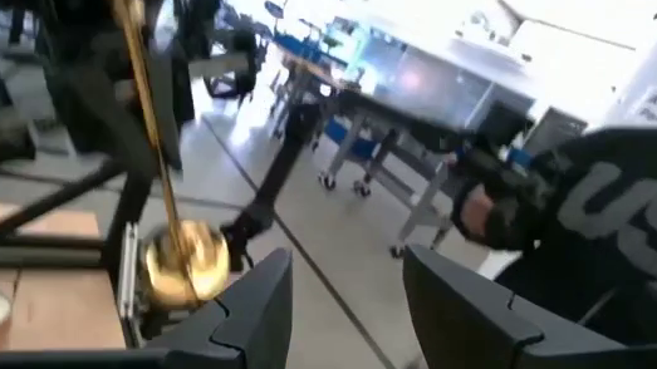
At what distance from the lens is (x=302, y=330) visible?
87.06 inches

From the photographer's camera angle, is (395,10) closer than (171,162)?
No

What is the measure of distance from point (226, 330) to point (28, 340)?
0.646m

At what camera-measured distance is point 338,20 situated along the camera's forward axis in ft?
16.626

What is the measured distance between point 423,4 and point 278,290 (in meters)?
5.611

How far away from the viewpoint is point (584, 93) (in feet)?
15.695

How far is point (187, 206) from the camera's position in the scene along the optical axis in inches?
110.59

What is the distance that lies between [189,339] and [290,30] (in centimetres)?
532.1

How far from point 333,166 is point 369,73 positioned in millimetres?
1564

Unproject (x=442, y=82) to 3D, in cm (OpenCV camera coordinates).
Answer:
(146.9, -132.5, 534.9)

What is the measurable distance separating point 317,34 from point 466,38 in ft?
6.190

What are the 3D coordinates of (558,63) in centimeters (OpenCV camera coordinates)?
(273.0, -144.5, 497.0)

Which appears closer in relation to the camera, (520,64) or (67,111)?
(67,111)

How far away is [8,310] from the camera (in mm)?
365

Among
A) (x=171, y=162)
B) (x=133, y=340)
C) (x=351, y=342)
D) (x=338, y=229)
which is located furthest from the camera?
(x=338, y=229)

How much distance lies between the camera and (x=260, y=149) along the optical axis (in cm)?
464.3

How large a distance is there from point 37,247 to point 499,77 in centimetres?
552.9

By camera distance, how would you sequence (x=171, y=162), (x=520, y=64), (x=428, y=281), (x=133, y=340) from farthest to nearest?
(x=520, y=64) → (x=133, y=340) → (x=171, y=162) → (x=428, y=281)

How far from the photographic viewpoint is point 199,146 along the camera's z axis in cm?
382.2

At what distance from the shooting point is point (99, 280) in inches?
27.19

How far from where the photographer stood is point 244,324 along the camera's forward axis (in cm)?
6.5

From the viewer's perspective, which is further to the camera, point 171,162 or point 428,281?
point 171,162

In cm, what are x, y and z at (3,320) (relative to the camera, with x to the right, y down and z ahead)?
(-30.1, 12.6, 35.6)
